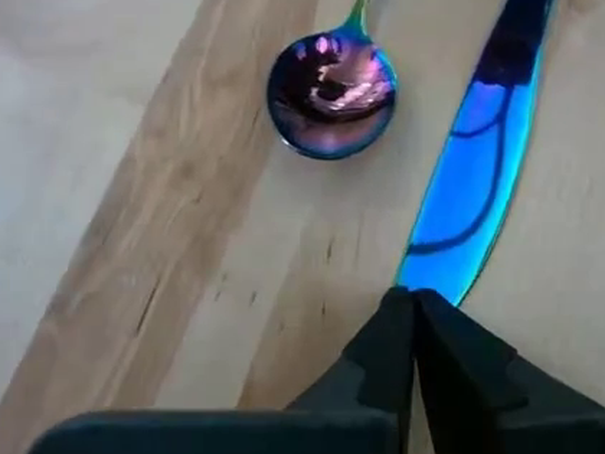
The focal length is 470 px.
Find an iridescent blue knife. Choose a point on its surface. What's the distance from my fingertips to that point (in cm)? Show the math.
Where the fingertips would meet: at (414, 313), depth ≈ 11.0 cm
Iridescent blue knife: at (484, 170), depth ≈ 11.5 cm
Ahead = object depth - fingertip depth = 11.5 - 11.0 = 0.5 cm
Right of the fingertips ≈ 1.8 cm
Down from the fingertips ≈ -3.4 cm
Total distance = √(ahead² + right² + down²) = √(0.5² + 1.8² + (-3.4)²) = 3.9 cm
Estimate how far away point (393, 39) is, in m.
0.118
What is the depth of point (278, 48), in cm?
11.4
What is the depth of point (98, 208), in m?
0.102
